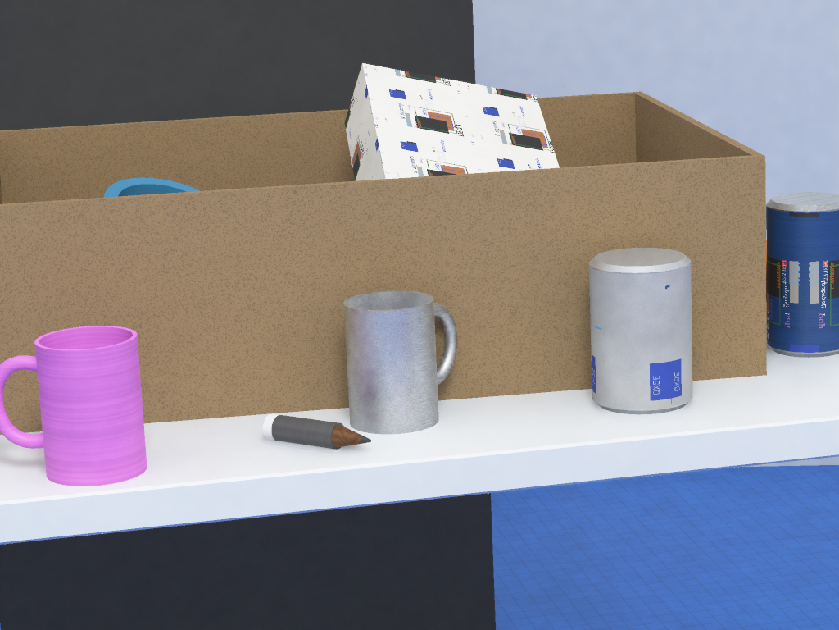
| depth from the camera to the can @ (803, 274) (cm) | 167 |
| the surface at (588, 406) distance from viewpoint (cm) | 158 |
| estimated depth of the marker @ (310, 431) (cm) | 150 |
